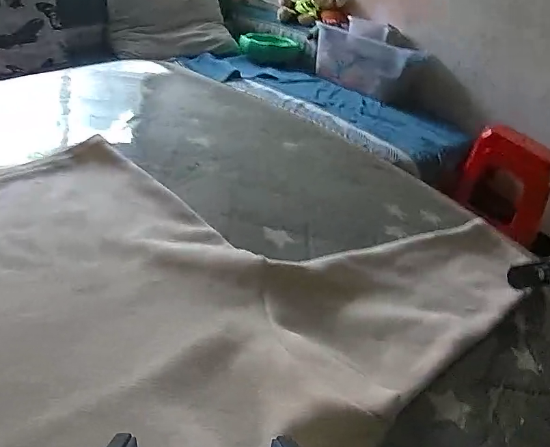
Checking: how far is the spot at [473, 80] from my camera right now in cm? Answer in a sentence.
From the viewpoint of this photo, the spot at [473, 80] is 195.7 centimetres away.

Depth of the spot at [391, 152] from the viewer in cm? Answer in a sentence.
The camera's distance to the spot at [391, 152] comes out to 154.7 centimetres.

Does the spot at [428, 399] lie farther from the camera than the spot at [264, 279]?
Nope.

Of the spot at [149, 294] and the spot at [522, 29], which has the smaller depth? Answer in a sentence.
Measured from the camera, the closer of the spot at [149, 294] and the spot at [522, 29] is the spot at [149, 294].

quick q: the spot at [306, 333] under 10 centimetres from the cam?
Nope.

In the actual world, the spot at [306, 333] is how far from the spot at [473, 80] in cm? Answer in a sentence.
Taking depth into account, the spot at [306, 333] and the spot at [473, 80] are 200.0 centimetres apart.

